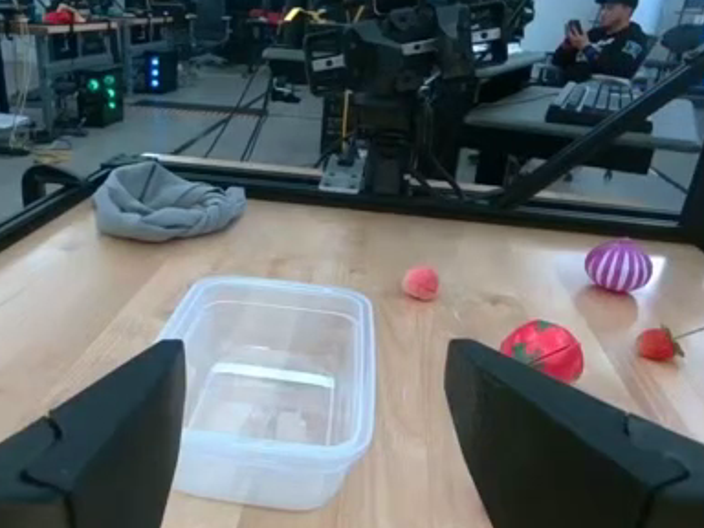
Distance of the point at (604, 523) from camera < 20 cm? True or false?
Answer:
True.
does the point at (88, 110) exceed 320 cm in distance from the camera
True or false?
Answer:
True.
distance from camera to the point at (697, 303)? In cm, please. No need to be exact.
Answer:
The z-distance from the camera to the point at (697, 303) is 58 cm.
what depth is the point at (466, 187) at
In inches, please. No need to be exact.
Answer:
The point at (466, 187) lies at roughly 34 in from the camera.
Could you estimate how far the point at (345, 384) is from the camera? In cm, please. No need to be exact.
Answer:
The camera sees the point at (345, 384) at a depth of 40 cm.
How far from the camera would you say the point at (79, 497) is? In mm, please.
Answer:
The estimated depth of the point at (79, 497) from the camera is 57 mm.
